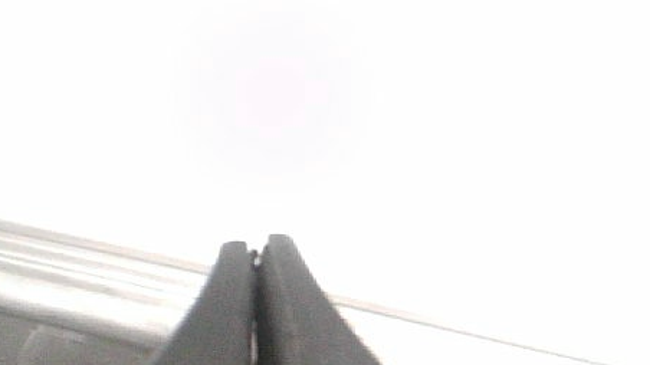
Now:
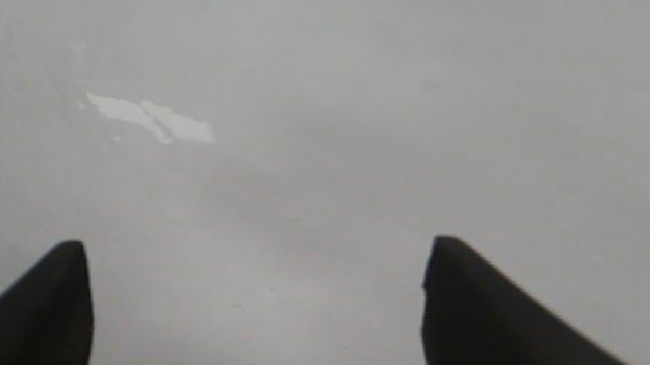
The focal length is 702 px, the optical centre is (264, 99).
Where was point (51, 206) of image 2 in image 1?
out of view
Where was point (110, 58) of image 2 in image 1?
out of view
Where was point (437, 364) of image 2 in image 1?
on the gripper
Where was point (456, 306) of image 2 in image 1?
on the gripper
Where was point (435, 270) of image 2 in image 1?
on the gripper
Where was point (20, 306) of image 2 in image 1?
on the gripper
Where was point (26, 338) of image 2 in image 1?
on the gripper
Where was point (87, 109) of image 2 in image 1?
out of view
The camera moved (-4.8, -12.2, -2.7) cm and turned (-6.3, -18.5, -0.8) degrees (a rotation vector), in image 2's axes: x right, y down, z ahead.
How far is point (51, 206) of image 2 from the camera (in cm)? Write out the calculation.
Match in image 1: out of view, so can't triangulate
Depth by eye ≈ 27.2 cm
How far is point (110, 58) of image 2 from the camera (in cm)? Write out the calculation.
Match in image 1: out of view, so can't triangulate
Depth by eye ≈ 26.3 cm
